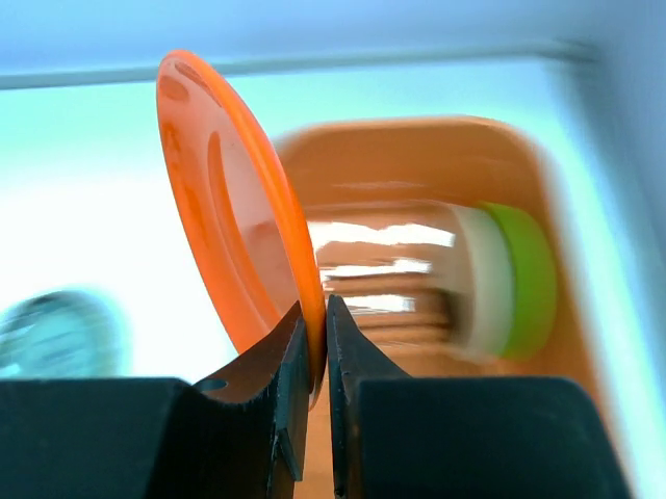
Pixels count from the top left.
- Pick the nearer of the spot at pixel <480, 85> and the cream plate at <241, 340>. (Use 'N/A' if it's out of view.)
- N/A
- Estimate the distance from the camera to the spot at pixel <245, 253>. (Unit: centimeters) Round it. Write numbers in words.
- Twenty-two centimetres.
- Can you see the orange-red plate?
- Yes.
